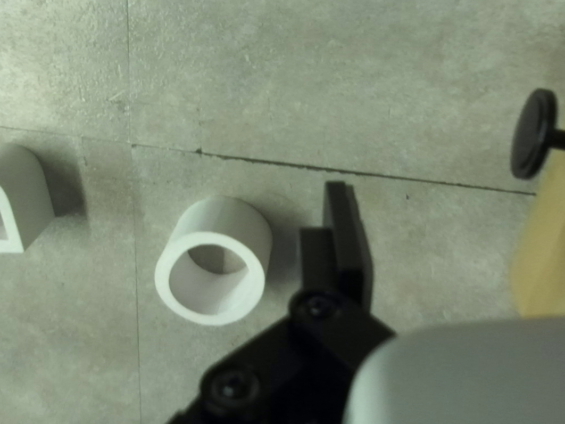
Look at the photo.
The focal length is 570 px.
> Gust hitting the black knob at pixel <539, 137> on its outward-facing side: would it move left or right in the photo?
left
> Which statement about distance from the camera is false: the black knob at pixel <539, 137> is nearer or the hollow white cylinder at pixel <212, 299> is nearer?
the hollow white cylinder is nearer
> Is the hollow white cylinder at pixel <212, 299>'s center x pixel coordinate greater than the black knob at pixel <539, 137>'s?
no
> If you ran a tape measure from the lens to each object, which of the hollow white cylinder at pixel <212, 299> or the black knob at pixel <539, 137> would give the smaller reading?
the black knob
